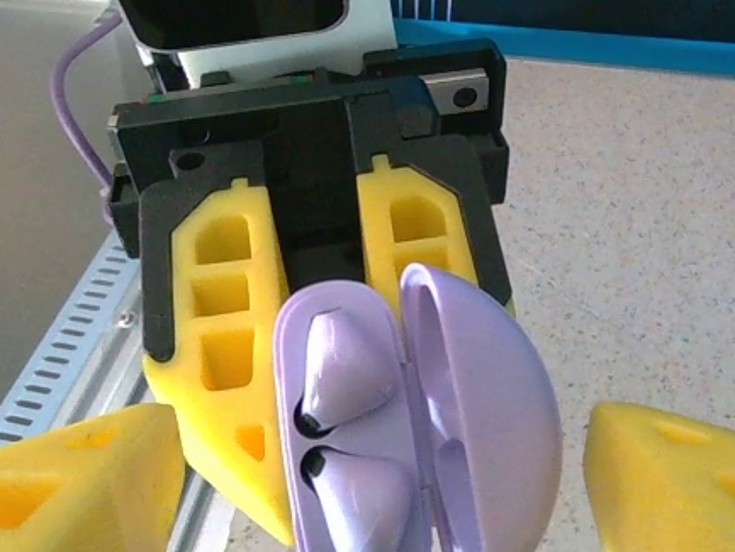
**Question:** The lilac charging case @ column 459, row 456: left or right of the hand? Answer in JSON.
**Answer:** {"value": "right"}

